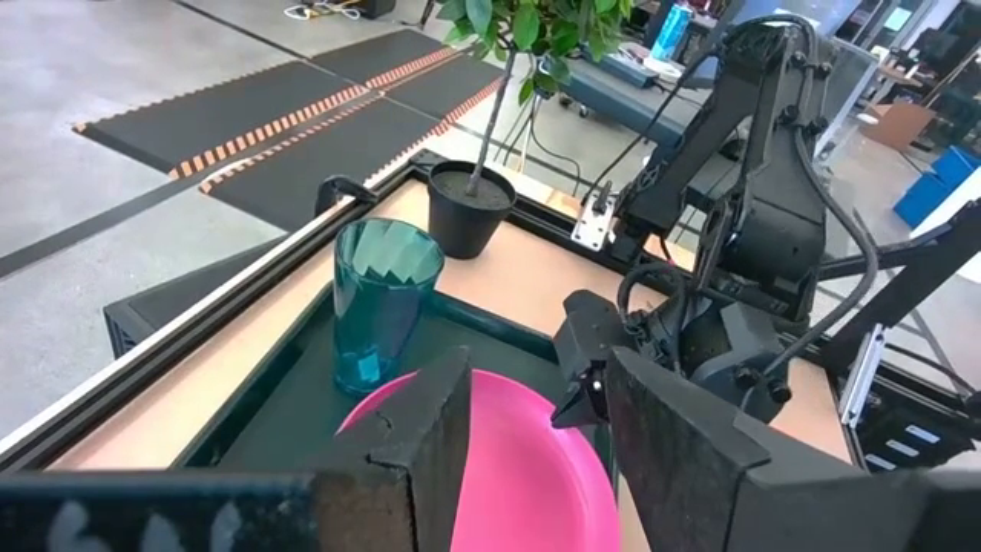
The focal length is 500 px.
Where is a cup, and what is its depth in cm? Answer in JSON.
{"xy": [387, 253], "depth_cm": 48.1}
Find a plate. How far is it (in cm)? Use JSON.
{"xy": [537, 492], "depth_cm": 46.8}
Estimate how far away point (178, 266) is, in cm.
178.2
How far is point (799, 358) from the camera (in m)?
0.82
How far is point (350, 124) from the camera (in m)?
2.98
